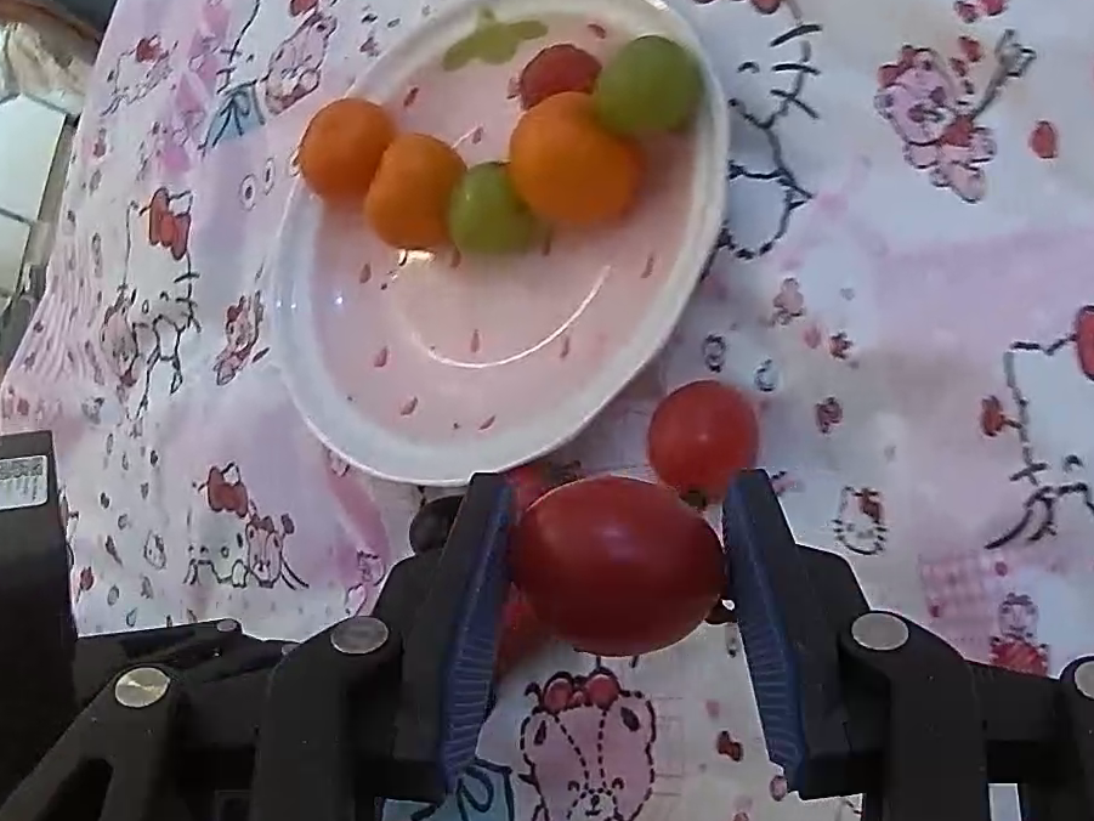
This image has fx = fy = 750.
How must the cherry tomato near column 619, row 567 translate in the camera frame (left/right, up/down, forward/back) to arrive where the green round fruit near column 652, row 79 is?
Right 1.0 cm, up 10.6 cm, forward 11.4 cm.
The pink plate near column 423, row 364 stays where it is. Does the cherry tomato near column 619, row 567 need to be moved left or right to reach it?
Left.
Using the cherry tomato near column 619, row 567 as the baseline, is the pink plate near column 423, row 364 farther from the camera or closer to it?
Farther.
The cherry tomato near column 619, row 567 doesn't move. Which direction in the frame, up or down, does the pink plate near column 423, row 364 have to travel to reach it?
Down.
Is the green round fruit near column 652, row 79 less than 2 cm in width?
No.
